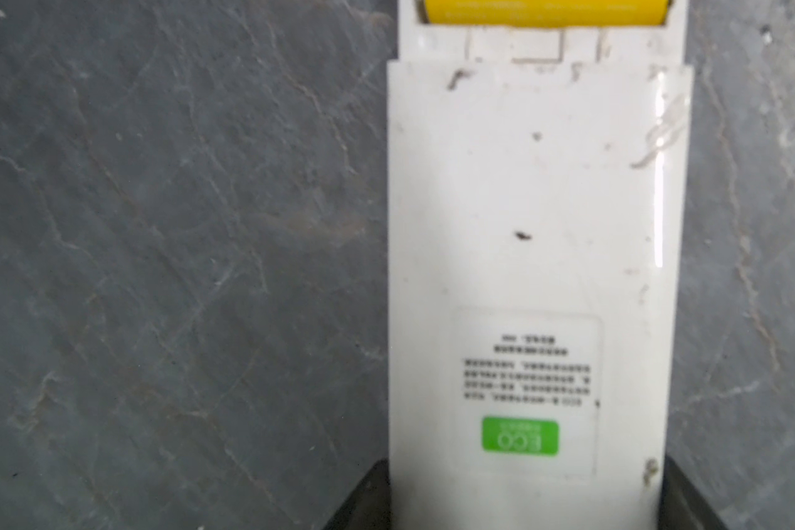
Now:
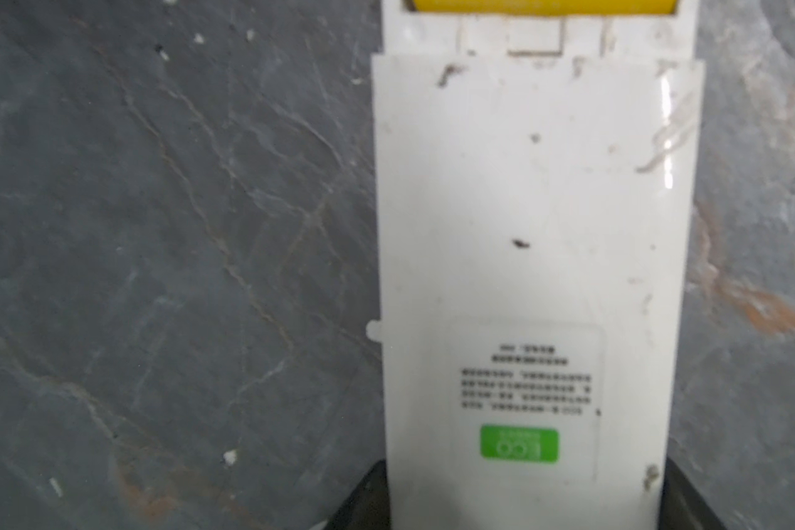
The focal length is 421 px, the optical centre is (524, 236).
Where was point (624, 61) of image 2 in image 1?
moved
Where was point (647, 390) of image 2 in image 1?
moved
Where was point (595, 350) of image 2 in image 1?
moved
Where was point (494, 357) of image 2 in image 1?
moved
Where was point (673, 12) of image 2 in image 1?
moved
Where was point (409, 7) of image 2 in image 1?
moved
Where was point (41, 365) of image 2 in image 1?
hidden
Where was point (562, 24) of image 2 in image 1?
moved
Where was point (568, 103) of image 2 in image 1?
moved
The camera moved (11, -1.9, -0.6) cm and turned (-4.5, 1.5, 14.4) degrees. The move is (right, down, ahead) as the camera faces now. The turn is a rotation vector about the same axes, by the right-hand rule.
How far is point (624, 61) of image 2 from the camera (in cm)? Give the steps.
Match in image 1: it moved, so can't triangulate
Depth by eye ≈ 6.8 cm
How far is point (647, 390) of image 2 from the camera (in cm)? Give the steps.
Match in image 1: it moved, so can't triangulate
Depth by eye ≈ 7.6 cm
